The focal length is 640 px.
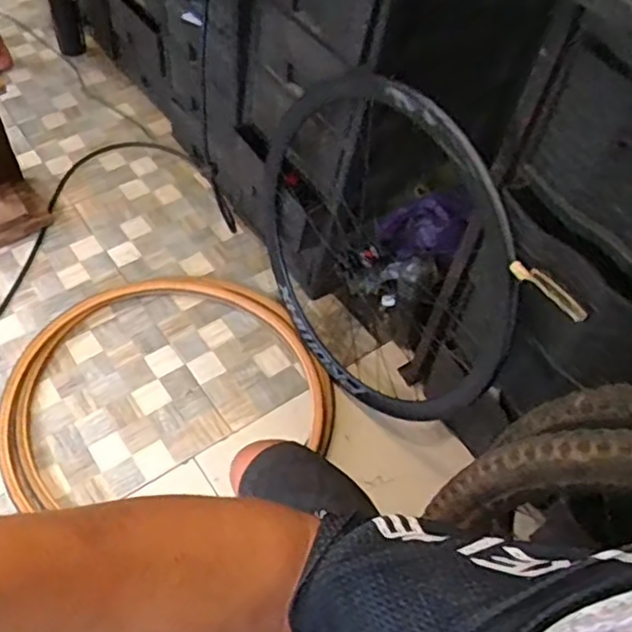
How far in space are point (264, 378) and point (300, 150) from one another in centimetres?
48.5

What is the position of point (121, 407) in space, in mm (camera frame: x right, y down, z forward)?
(-406, 193, 1296)

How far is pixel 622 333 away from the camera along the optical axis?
837mm

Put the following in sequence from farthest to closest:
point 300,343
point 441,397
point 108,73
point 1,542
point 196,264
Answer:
point 108,73
point 196,264
point 300,343
point 441,397
point 1,542

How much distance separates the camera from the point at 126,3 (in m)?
1.74

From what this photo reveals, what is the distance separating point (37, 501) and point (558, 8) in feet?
3.71

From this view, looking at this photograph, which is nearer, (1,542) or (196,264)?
(1,542)

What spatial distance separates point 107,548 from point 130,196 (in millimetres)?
1530

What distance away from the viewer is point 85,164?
172.1 centimetres

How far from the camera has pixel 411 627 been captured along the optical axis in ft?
0.95

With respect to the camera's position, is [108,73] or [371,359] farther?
[108,73]

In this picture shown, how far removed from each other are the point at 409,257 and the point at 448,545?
1000mm

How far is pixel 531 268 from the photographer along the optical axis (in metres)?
0.90

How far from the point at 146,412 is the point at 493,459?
742 millimetres

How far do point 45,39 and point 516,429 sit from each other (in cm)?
195.3

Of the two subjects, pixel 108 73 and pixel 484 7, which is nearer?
pixel 484 7

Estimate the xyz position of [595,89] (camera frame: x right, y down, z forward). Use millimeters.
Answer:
(318, -258, 768)

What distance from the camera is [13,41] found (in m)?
2.12

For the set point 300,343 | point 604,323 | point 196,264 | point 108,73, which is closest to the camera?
point 604,323

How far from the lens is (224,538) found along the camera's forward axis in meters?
0.31

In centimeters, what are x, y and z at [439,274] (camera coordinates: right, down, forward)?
(23.6, -8.0, 126.6)

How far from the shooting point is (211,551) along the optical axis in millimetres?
301

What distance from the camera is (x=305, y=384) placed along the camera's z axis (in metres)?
1.35
